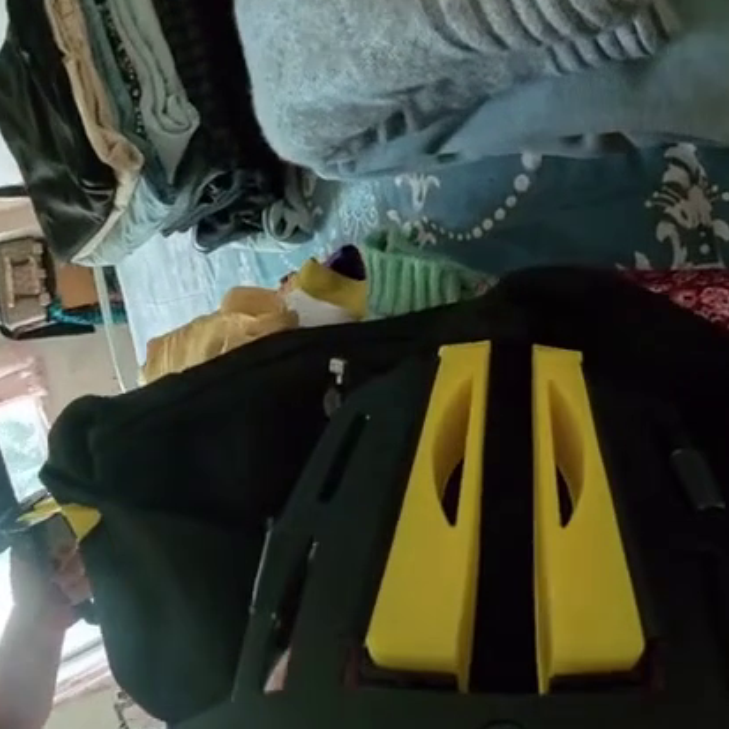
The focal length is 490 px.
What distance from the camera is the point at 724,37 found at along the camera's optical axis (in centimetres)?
16.8

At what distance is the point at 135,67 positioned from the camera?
52.3 centimetres

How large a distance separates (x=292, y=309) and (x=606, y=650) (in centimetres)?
33.1

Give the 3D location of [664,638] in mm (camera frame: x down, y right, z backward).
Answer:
(38, 38, -52)

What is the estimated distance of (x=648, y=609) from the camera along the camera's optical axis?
0.056 meters

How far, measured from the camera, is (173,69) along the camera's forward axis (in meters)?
0.517

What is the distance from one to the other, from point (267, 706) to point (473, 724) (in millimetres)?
25

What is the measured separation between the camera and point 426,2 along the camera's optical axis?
0.164 meters

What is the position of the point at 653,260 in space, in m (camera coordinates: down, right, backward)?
(-0.073, 0.194, -0.293)

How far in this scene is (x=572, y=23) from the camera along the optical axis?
0.453ft

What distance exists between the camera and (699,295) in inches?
7.43

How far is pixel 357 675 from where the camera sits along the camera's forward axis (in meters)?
0.060

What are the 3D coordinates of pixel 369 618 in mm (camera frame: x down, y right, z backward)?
(36, -1, -66)

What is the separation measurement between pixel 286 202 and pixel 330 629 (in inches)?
25.78

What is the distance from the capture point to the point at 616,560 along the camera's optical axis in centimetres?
6.4

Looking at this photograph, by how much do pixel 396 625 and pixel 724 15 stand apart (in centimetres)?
28.9
